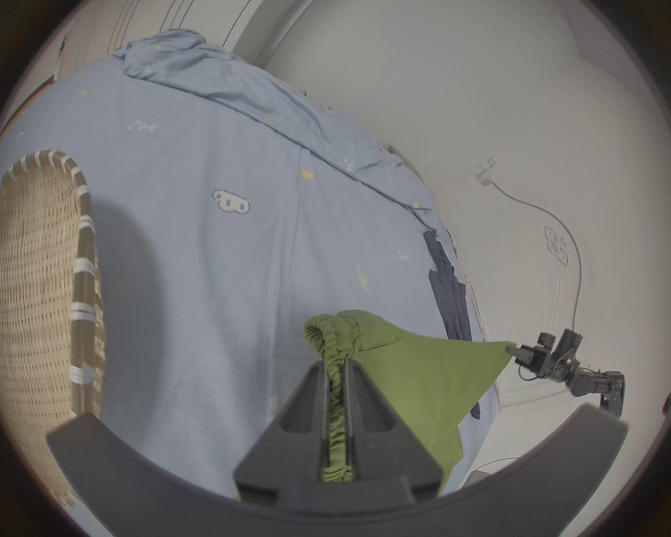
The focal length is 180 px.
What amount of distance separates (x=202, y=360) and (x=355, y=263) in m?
0.265

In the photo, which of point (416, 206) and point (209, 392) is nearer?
point (209, 392)

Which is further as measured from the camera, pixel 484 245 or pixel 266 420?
pixel 484 245

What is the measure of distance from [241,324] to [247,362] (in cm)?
3.8

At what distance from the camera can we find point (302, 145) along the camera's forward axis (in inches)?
15.38

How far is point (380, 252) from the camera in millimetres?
395

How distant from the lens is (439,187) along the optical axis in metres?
1.205

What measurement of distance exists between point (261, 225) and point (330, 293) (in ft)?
0.439

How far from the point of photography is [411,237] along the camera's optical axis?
0.574m

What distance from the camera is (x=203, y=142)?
21.5 centimetres

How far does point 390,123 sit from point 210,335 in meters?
1.710

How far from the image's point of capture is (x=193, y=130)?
0.683 feet

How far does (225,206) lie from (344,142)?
1.343 feet

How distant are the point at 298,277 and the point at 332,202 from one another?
7.72 inches

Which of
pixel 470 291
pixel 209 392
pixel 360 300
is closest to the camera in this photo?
pixel 209 392

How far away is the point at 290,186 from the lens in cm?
29.9

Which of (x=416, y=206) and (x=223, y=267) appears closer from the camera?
(x=223, y=267)

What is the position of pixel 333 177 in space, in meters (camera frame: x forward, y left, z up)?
(0.413, 0.004, 0.221)

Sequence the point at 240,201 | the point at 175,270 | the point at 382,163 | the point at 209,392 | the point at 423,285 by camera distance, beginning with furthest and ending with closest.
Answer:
the point at 382,163
the point at 423,285
the point at 240,201
the point at 175,270
the point at 209,392

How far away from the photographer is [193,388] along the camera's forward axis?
0.365ft

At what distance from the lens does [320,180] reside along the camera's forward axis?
1.212 feet

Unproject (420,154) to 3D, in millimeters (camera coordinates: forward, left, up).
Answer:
(1430, -797, 1071)

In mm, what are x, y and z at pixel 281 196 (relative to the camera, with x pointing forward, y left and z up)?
(276, 88, 117)
